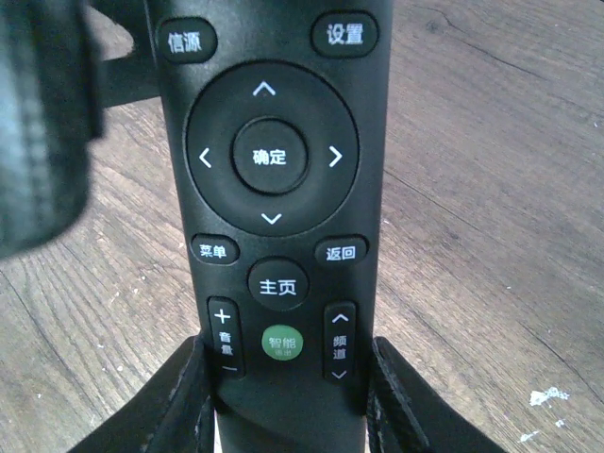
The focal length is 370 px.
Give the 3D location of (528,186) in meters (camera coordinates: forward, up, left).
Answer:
(0.273, 0.030, -0.171)

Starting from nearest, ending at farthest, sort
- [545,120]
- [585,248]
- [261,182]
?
[261,182] < [585,248] < [545,120]

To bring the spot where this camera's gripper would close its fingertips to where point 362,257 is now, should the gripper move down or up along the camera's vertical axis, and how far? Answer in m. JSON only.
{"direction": "up", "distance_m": 0.029}

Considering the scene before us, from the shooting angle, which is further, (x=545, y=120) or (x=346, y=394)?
(x=545, y=120)

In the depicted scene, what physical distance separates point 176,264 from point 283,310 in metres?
0.26

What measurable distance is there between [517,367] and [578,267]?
8.2cm

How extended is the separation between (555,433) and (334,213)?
0.26m

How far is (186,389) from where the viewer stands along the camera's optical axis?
0.217ft

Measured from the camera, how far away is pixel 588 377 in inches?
9.23

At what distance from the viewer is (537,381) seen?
0.783 feet

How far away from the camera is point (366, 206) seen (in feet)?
0.22

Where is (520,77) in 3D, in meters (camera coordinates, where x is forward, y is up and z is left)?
(0.297, 0.121, -0.180)

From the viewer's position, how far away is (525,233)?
264 mm

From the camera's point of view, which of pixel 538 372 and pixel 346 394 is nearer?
pixel 346 394

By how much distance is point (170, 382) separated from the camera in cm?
6.6

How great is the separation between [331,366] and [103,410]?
0.943 feet

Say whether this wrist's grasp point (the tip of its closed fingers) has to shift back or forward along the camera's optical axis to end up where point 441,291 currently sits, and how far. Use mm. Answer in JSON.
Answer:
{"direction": "forward", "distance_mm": 169}

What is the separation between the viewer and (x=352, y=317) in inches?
2.88

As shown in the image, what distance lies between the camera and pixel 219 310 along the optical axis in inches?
2.88

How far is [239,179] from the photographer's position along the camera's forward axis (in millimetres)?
63

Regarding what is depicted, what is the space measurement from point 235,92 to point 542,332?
27.2cm

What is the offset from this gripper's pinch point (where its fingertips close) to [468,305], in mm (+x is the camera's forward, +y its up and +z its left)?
(163, -21, -117)

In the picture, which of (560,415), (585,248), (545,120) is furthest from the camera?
(545,120)

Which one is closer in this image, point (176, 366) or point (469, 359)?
point (176, 366)

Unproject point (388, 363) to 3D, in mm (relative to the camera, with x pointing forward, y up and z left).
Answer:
(73, -27, -18)

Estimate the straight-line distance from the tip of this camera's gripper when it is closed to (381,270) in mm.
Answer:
190

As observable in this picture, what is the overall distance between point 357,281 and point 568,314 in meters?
0.25
